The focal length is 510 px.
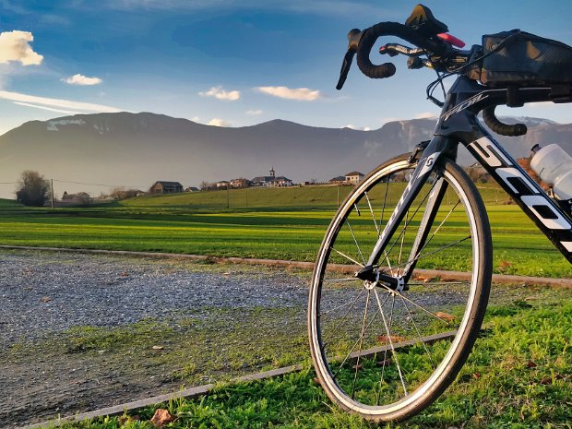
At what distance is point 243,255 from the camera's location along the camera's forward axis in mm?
10844

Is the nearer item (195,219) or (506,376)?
(506,376)

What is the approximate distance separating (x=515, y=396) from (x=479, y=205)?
1.35 m

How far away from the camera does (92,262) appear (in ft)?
34.5

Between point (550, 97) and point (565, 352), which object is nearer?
point (550, 97)

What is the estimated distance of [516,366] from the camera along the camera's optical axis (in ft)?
11.2

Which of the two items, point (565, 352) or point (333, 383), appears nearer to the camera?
point (333, 383)

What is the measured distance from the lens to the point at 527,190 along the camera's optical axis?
2.41 m

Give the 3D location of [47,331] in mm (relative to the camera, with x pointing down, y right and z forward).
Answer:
(1160, -2362, 5023)

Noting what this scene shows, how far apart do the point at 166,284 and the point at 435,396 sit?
5910 millimetres

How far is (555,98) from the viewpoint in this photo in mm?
2354

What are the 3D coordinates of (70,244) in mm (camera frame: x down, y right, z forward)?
(852, -6025, 14188)

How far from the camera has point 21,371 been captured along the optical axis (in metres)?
3.81

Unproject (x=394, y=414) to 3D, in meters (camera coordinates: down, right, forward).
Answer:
(0.97, 0.53, 2.46)

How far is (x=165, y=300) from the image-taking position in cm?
645

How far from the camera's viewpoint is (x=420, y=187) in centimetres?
274

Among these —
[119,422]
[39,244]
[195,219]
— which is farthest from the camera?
[195,219]

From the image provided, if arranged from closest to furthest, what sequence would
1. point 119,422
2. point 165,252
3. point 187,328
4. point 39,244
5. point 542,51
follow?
point 542,51, point 119,422, point 187,328, point 165,252, point 39,244

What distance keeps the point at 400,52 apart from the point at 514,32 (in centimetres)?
70

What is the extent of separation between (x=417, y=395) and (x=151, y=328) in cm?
329

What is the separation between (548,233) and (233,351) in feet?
8.62

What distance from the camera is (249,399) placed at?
3023mm

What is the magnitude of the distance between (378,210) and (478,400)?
239cm
